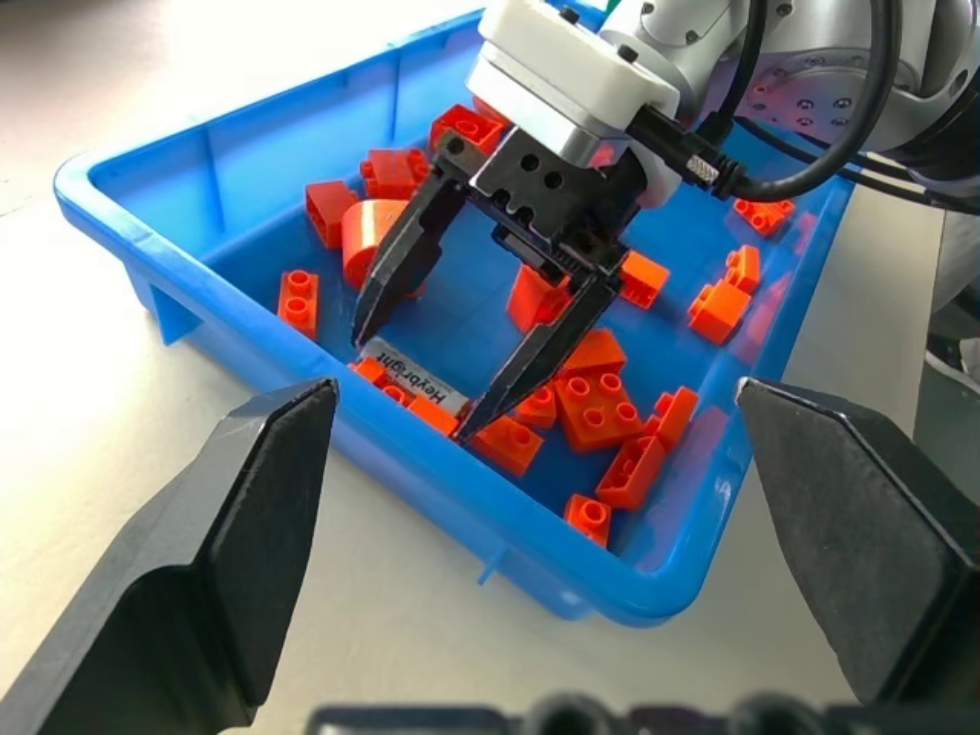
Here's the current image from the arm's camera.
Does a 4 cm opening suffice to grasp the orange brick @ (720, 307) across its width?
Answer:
Yes
